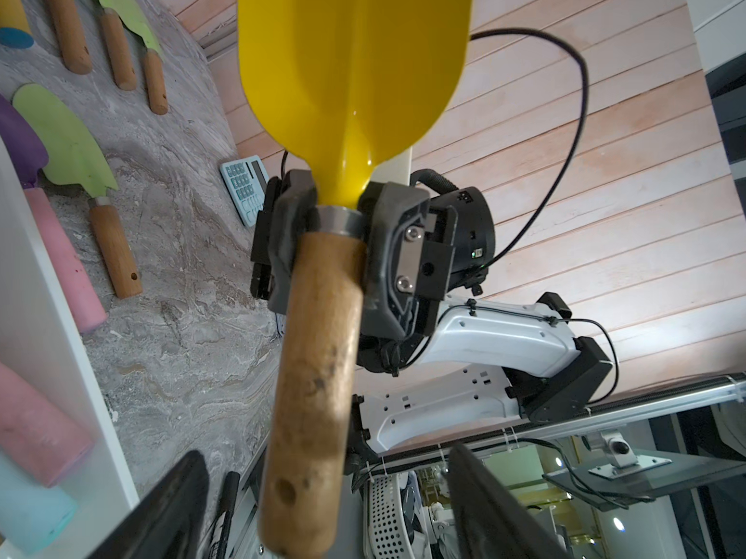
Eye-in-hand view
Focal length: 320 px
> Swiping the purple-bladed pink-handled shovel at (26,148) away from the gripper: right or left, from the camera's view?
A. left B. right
A. left
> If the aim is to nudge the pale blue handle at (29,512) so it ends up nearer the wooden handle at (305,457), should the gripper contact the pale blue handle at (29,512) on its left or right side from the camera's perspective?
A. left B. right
A. left
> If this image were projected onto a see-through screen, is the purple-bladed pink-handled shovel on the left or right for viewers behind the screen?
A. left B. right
B. right
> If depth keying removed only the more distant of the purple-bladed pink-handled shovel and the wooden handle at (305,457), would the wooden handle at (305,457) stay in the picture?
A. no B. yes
B. yes
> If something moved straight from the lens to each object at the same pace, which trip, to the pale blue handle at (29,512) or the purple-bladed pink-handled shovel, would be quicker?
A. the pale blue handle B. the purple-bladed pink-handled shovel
A. the pale blue handle
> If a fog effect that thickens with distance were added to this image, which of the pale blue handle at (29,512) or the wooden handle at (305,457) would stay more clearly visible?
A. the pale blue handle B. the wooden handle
B. the wooden handle
